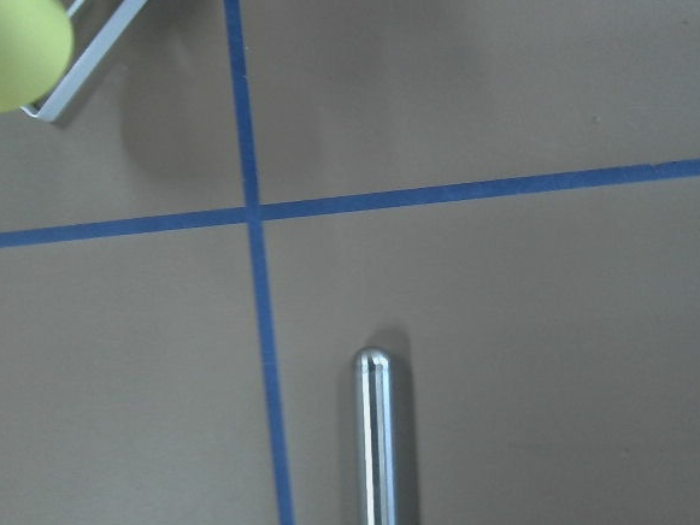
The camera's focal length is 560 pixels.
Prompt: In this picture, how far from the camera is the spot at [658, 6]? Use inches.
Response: Roughly 12.1 in from the viewpoint.

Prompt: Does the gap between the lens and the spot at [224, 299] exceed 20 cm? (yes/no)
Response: yes

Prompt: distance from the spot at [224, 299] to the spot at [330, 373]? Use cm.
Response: I'd say 8.1 cm.

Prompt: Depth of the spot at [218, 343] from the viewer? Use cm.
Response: It's roughly 35.2 cm from the lens.

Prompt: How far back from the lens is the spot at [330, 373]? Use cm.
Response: 34.2 cm or so.

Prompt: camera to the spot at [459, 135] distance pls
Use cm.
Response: Approximately 32.7 cm.

